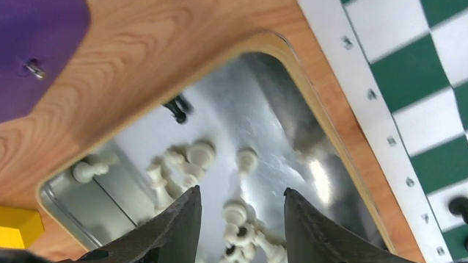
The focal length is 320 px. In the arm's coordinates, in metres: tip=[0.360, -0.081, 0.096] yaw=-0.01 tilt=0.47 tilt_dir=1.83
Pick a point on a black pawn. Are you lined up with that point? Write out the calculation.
Black pawn: at (461, 206)
Where the gripper would land: (258, 134)
Offset right in the picture ≈ 0.148 m
Offset up in the picture ≈ -0.046 m
Picture right, in the arm's axes = (cos(yaw), sin(yaw)) = (cos(-0.01), sin(-0.01)) = (1.000, -0.010)
Picture up, in the arm's axes = (-sin(yaw), cos(yaw)) = (0.010, 1.000)
Move = offset right × picture right + offset up × picture up = 0.148 × (1.000, -0.010) + (-0.046) × (0.010, 1.000) = (0.148, -0.047) m
New position = tip + move = (0.360, -0.081) + (0.148, -0.047) = (0.508, -0.128) m
Distance to move = √(0.148² + (-0.047)²) = 0.155 m
Lined up (within 0.02 m)? 0.155 ≥ 0.02, so no
